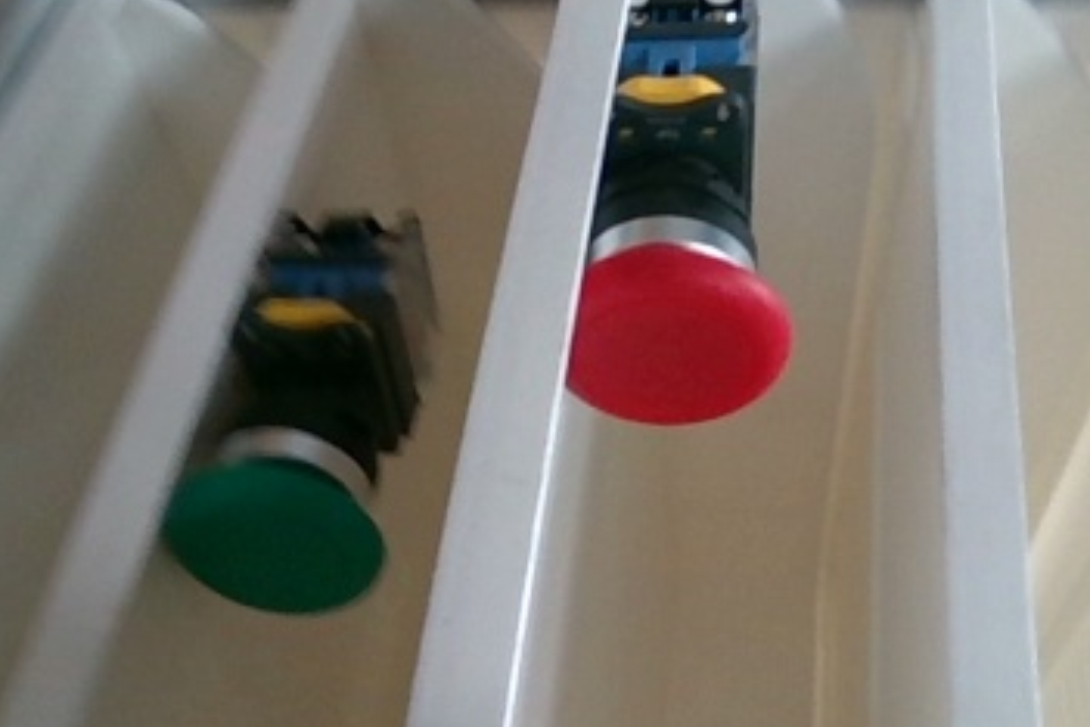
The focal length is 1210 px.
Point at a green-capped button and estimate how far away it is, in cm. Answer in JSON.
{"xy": [274, 535], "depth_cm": 20.9}
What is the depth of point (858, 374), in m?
0.26
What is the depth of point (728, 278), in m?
0.18
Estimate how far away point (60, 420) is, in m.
0.26
